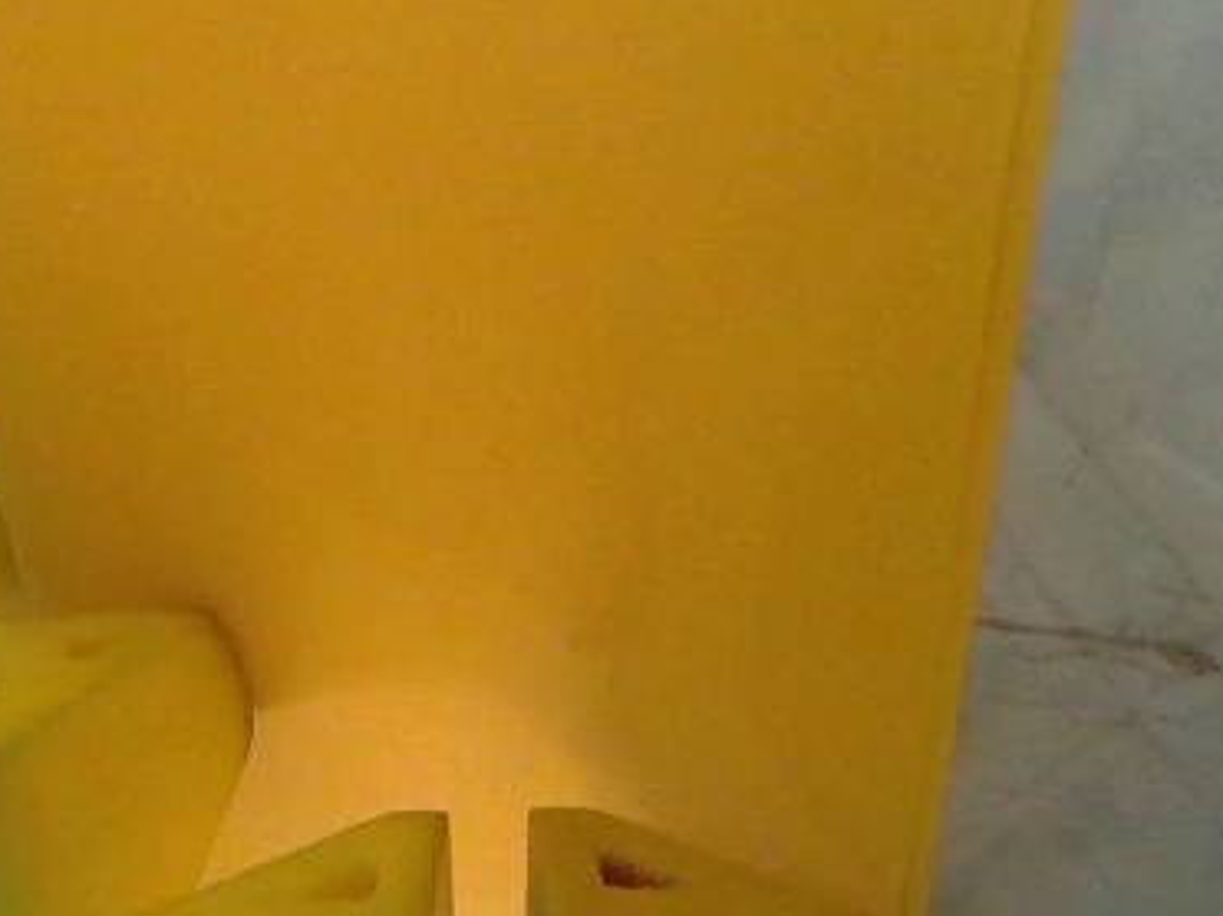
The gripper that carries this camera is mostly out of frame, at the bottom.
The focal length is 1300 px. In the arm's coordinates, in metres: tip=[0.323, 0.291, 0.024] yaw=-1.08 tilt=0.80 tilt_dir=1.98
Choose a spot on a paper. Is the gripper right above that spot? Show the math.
Paper: pixel (453, 159)
Going straight down, the gripper lands at: (590, 806)
Offset right in the image ~ -0.008 m
Offset up in the image ~ 0.050 m
Image right, in the arm's axes = (cos(yaw), sin(yaw)) = (cos(-1.08), sin(-1.08)) = (0.471, -0.882)
Image up, in the arm's axes = (-sin(yaw), cos(yaw)) = (0.882, 0.471)
Move = offset right * image right + offset up * image up = -0.008 * (0.471, -0.882) + 0.050 * (0.882, 0.471) = (0.040, 0.031) m
Target = tip + move = (0.323, 0.291) + (0.040, 0.031) = (0.363, 0.322) m
Length of the move = sqrt(0.040**2 + 0.031**2) = 0.051 m
Lined up (within 0.02 m)? 0.051 >= 0.02, so no
